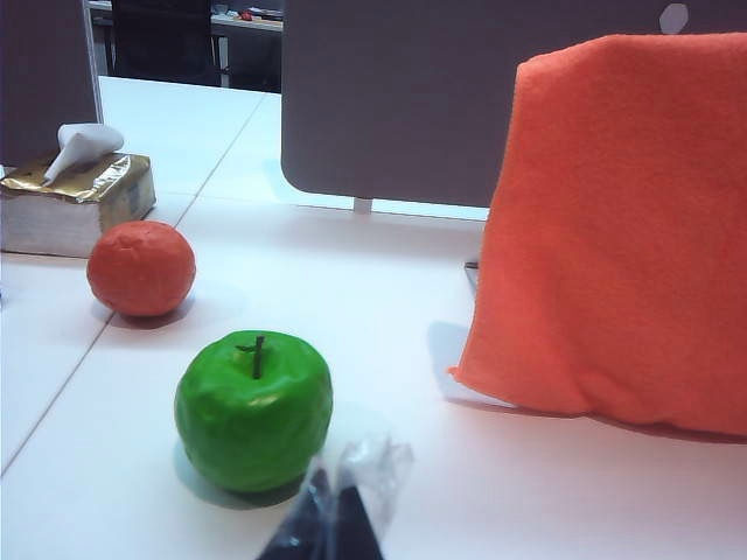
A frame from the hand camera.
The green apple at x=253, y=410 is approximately 7.6 centimetres in width.
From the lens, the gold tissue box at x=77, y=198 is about 45.7 centimetres away.
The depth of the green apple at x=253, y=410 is 24.6 centimetres.
